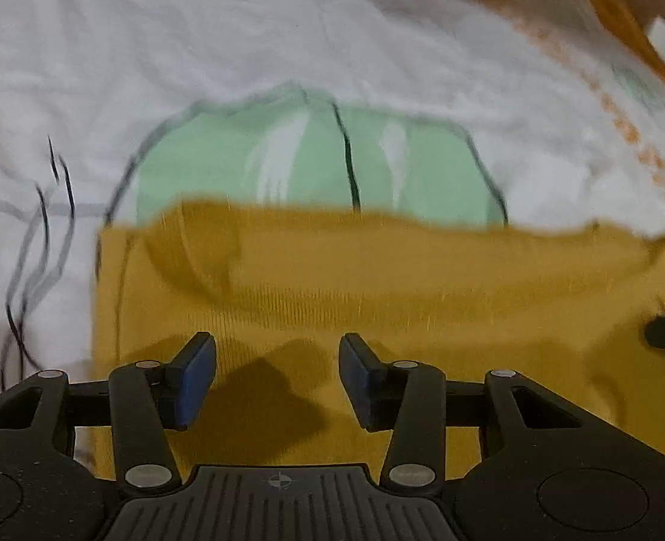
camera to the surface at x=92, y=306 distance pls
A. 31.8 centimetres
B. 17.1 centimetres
B. 17.1 centimetres
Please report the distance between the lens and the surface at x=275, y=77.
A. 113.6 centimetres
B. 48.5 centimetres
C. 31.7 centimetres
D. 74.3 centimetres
C. 31.7 centimetres
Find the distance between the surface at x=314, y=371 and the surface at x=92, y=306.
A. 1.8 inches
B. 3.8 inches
B. 3.8 inches
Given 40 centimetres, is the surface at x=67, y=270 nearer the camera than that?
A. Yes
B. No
A. Yes
